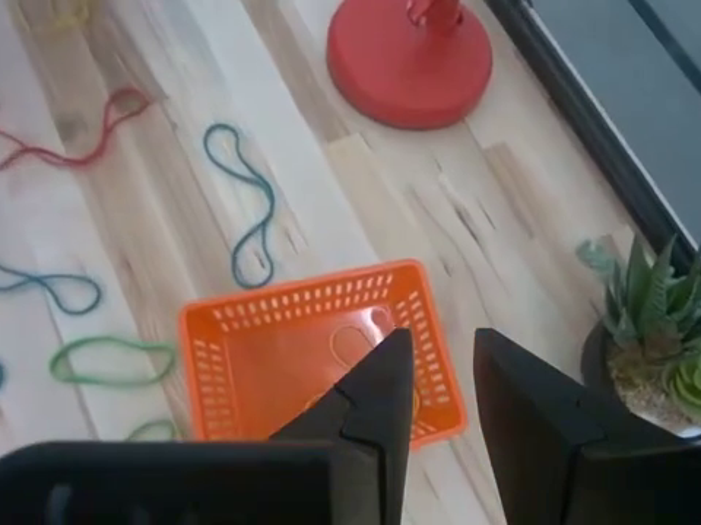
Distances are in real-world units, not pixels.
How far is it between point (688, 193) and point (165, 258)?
164.1 centimetres

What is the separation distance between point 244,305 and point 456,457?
181mm

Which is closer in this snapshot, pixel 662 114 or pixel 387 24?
pixel 387 24

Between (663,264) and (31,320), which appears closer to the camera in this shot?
(663,264)

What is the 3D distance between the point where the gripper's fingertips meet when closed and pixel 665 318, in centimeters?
23.7

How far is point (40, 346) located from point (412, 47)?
35.8 cm

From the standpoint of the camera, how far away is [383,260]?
0.372 meters

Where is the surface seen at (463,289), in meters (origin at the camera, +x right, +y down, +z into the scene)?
(0.090, 0.021, 0.370)

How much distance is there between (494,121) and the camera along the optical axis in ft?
1.387

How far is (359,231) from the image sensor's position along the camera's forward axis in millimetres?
378

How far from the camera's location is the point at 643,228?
1.313 feet

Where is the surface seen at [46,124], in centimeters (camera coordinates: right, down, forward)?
(-22.7, -10.4, 38.1)

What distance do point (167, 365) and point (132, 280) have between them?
6.6 centimetres

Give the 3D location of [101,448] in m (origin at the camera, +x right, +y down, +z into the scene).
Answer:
(-0.019, 0.014, 0.038)

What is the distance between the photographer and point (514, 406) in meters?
0.077

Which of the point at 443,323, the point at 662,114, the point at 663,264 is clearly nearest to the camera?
the point at 663,264

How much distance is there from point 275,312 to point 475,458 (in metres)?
0.175

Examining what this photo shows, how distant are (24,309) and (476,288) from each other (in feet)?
1.046

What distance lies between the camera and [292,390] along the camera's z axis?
332mm

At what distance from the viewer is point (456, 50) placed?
408 millimetres

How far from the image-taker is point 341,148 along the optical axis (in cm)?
40.0

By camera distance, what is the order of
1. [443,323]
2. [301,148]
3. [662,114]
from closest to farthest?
[443,323], [301,148], [662,114]

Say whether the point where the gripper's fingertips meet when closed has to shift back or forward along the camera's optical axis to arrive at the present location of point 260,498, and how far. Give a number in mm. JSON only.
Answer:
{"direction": "back", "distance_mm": 70}

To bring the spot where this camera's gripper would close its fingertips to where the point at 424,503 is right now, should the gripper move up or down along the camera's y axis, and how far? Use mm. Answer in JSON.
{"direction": "down", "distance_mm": 146}

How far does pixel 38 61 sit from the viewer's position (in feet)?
1.307

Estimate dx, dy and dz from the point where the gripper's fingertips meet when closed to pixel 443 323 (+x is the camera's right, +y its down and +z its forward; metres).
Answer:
(0.050, 0.027, 0.253)

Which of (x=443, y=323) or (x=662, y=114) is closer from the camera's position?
(x=443, y=323)
